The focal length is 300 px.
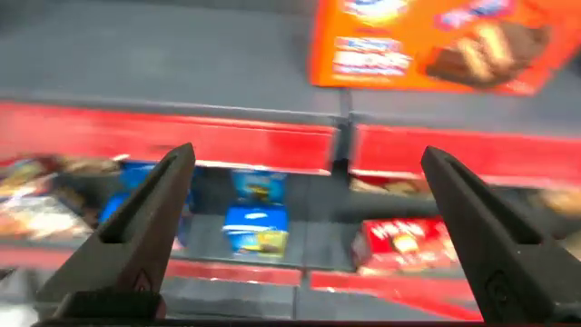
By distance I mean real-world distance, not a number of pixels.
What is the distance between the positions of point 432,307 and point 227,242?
1.387 ft

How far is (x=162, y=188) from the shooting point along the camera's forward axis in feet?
0.311

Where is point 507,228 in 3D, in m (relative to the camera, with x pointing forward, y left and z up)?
(0.086, -0.064, -0.019)

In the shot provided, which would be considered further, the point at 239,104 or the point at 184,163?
the point at 239,104

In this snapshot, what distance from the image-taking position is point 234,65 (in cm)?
24.9

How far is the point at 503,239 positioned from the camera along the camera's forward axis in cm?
7.8

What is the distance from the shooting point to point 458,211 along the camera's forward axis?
9.8cm

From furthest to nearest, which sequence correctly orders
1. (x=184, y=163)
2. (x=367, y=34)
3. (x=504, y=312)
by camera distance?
(x=367, y=34) > (x=184, y=163) > (x=504, y=312)

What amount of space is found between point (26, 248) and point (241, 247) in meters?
0.395

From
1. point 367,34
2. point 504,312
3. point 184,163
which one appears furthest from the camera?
point 367,34

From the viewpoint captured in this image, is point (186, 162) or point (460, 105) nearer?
point (186, 162)

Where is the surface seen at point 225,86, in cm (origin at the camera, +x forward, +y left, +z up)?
(23.4, 5.0, 6.0)

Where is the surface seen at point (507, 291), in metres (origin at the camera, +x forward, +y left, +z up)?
(0.076, -0.056, -0.033)

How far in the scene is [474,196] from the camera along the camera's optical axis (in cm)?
9.3

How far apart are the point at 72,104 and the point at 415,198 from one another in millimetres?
600

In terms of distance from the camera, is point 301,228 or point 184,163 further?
point 301,228

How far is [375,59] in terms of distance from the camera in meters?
0.211

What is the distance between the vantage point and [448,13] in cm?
18.4

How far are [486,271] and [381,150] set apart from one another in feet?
0.493

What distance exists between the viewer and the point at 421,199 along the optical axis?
0.622 metres

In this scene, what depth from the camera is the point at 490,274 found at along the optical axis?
82mm

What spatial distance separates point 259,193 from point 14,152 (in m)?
0.385

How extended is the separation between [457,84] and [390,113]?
0.061m
